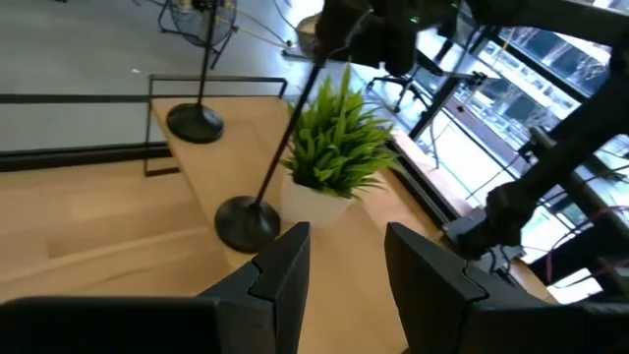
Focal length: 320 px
What depth does the camera see the surface at <398, 276> at?
A: 9.1 cm B: 19.2 cm C: 40.4 cm D: 4.3 cm
A
Does the surface at <137, 32> lie beyond 420 cm of the camera?
A: No B: Yes
A
Is the surface at <87, 90> farther from the camera than the surface at <576, 25>?
A: Yes B: No
A
For this image, determine the depth of the surface at <123, 206>.
A: 31.4 cm B: 44.9 cm
B
Distance, the surface at <398, 276> to the surface at <234, 213>?
A: 25.1 cm B: 16.4 cm C: 38.3 cm
A
Please report the distance between the lens and the surface at <234, 213>.
A: 18.0 cm B: 31.8 cm
B
What distance separates the surface at <57, 148> from the camera?
A: 13.6 cm B: 24.7 cm C: 7.5 cm D: 44.8 cm
D
